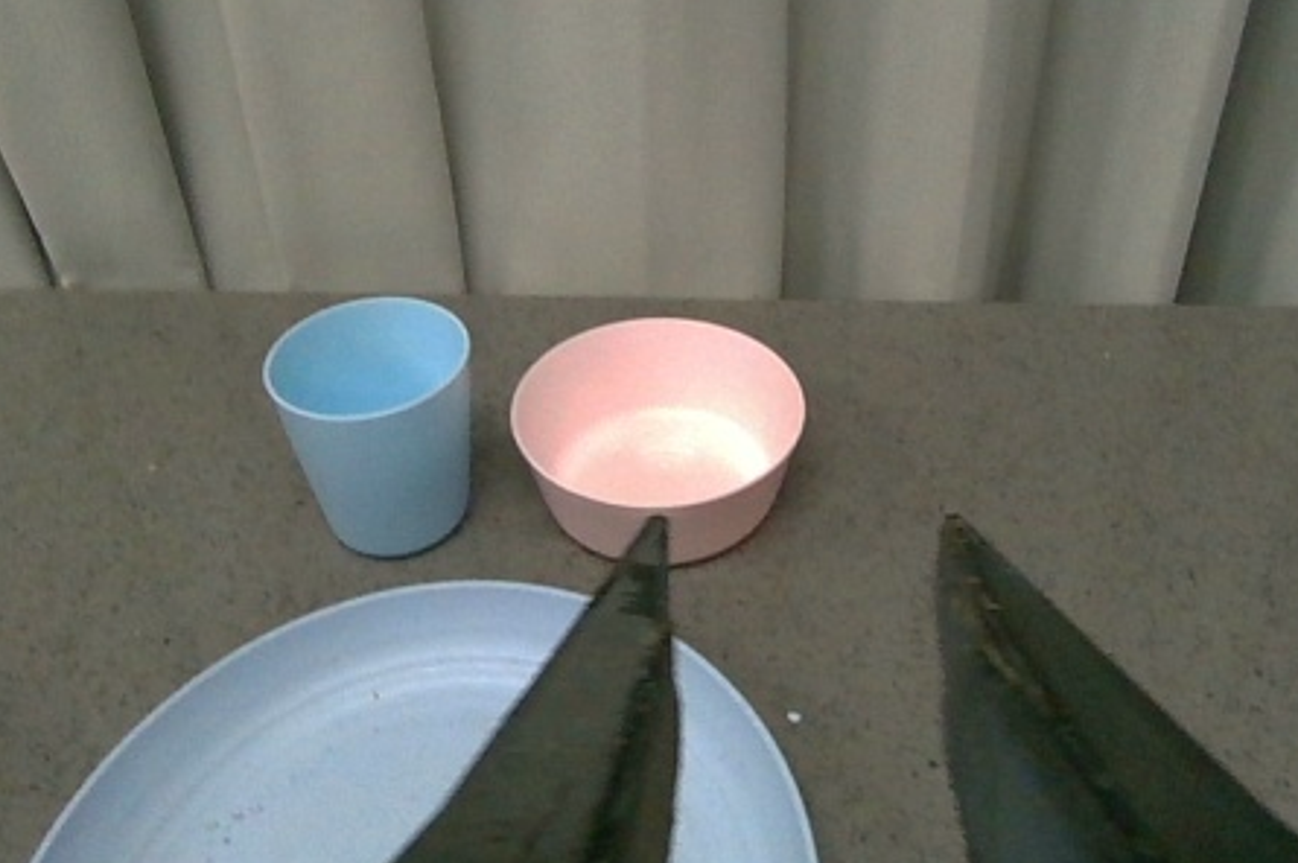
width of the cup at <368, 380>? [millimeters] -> 67 mm
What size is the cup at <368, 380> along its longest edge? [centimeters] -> It comes to about 10.1 cm.
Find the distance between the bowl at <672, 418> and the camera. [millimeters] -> It's about 527 mm away.
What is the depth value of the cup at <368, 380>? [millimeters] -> The depth is 474 mm.
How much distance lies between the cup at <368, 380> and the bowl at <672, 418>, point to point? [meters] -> Straight line: 0.136 m.
